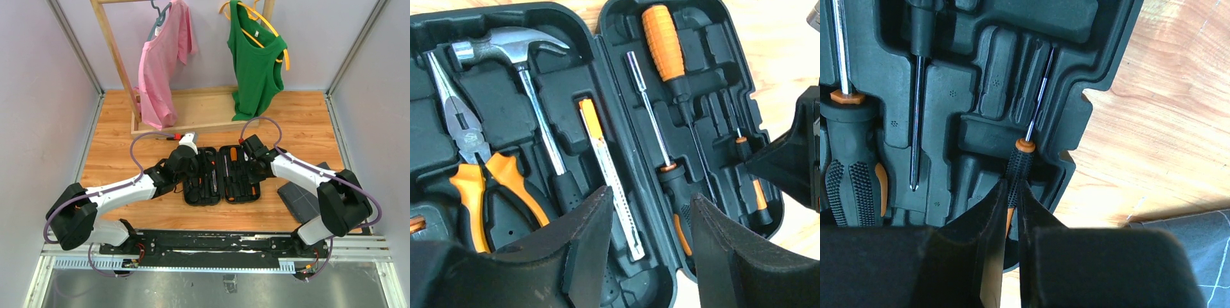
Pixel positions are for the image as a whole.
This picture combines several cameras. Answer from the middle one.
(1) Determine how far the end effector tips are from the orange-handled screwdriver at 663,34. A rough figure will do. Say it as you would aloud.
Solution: Sixteen centimetres
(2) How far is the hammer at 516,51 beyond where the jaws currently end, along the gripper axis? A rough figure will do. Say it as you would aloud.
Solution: Ten centimetres
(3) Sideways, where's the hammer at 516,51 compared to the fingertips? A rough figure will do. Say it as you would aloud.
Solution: Left: nine centimetres
